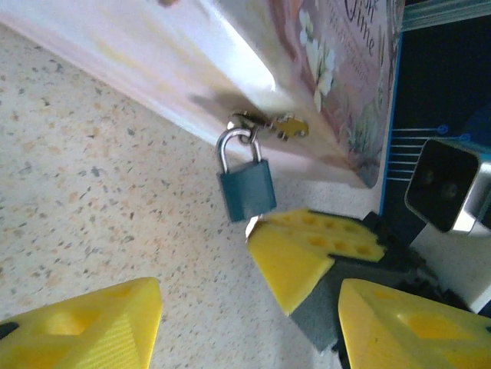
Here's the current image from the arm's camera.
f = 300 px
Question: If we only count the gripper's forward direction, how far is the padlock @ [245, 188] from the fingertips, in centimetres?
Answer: 5.0 centimetres along the approach axis.

